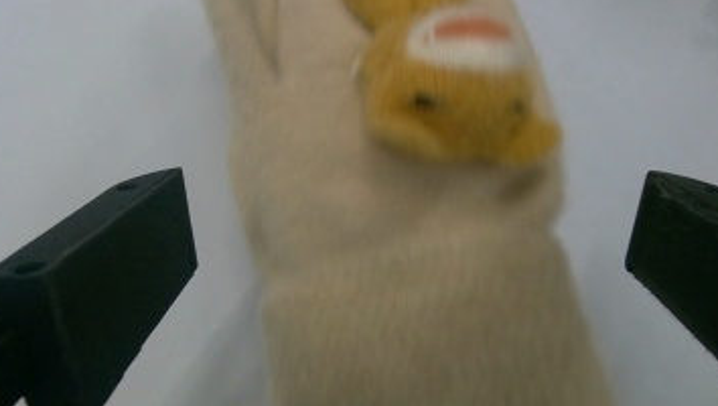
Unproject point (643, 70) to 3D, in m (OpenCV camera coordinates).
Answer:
(0.107, -0.050, 0.158)

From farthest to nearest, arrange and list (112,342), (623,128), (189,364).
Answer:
1. (623,128)
2. (189,364)
3. (112,342)

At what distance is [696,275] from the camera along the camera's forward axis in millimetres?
65

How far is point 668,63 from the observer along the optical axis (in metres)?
0.158

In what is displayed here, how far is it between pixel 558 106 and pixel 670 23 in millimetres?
63

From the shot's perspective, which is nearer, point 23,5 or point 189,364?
point 189,364

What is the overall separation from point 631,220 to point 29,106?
8.19 inches

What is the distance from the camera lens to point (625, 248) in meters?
0.138

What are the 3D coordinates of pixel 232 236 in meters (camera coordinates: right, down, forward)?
(-0.040, 0.010, 0.141)

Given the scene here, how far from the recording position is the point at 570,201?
142 millimetres

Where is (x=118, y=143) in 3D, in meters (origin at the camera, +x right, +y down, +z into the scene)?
(-0.081, -0.020, 0.151)

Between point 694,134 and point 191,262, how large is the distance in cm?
16.9

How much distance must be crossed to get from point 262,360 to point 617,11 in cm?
18.1

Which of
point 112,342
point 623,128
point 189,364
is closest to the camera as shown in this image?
point 112,342

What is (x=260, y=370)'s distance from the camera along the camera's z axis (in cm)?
12.9

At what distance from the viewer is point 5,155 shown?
0.150 m

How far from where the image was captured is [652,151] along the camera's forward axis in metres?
0.148

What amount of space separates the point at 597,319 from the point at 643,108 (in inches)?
3.13

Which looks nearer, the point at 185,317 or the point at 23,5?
the point at 185,317

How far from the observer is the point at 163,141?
0.151 m

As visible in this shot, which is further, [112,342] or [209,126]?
[209,126]

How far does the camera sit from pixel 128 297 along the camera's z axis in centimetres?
6.7

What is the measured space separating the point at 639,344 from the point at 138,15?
0.677 feet
